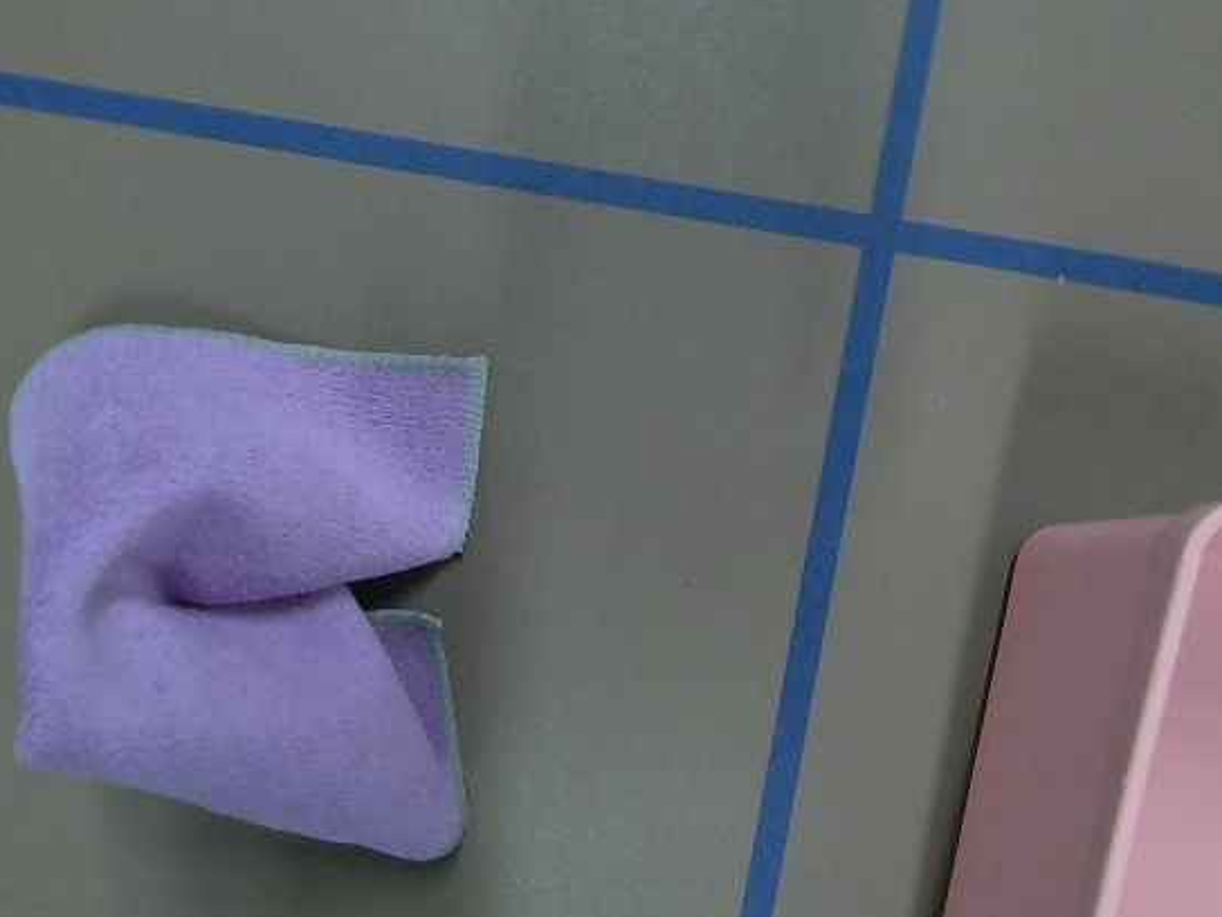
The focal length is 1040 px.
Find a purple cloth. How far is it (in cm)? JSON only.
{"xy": [212, 479], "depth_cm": 25.9}
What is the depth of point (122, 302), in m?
0.332
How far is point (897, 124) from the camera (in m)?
0.324
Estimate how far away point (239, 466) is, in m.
0.266
